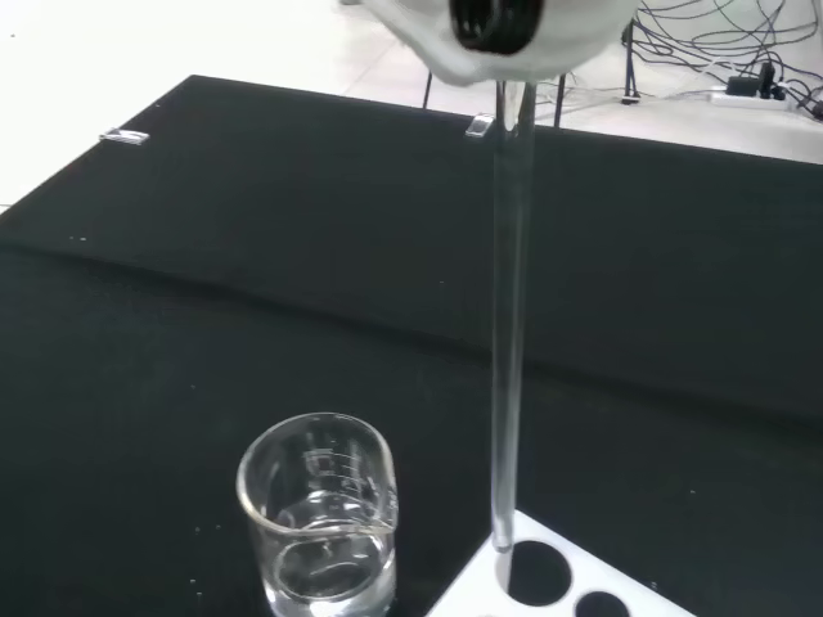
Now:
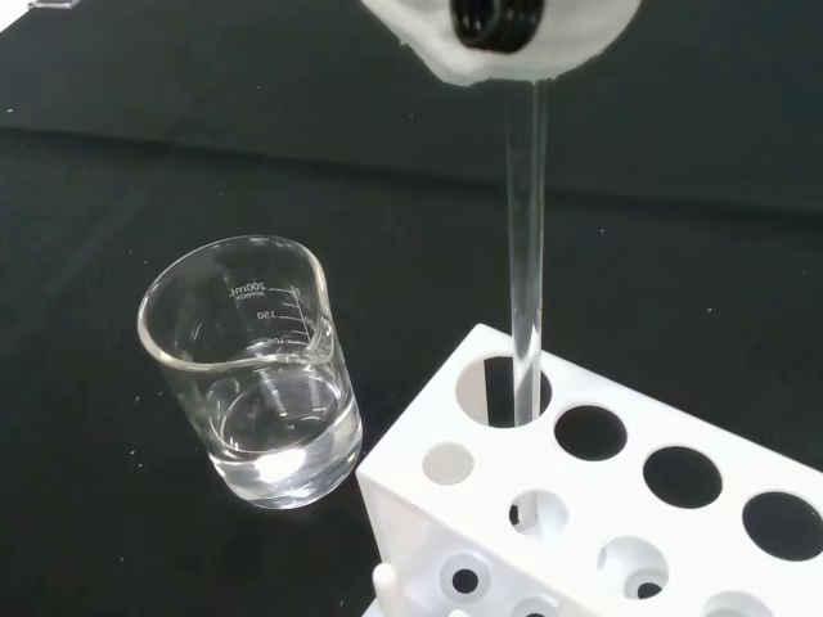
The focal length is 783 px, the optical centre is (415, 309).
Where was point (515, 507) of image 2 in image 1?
out of view
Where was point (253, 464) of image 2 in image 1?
[308, 607]
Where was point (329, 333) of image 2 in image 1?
[393, 507]
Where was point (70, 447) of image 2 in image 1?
[136, 571]
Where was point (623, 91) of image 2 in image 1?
[624, 281]
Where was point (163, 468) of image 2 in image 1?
[219, 598]
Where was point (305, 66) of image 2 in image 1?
[350, 226]
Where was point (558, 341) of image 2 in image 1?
[565, 510]
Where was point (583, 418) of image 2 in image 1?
[595, 602]
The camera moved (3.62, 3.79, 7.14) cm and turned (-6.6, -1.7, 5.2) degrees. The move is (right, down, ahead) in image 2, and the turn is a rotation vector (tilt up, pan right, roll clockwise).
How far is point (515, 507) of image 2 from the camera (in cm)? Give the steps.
Same point in image 1: out of view, so can't triangulate
Depth by eye ≈ 23.5 cm
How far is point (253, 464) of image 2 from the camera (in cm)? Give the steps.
Same point in image 1: (308, 607)
Lens distortion: small
With the camera's turn undone = (308, 607) rotated by (6.6, 1.7, -5.2) degrees = (357, 514)
Disparity in x = 357 - 253 = 104 px
Pixels from centre = 357 - 415 = -58 px
Depth = (focal length × move right - pixels from centre × move ahead) / disparity = (783 × 3.62 - (-58) × 7.14) / 104 = (2834.46 - (-414.12)) / 104 = 3248.58 / 104 = 31.2 cm
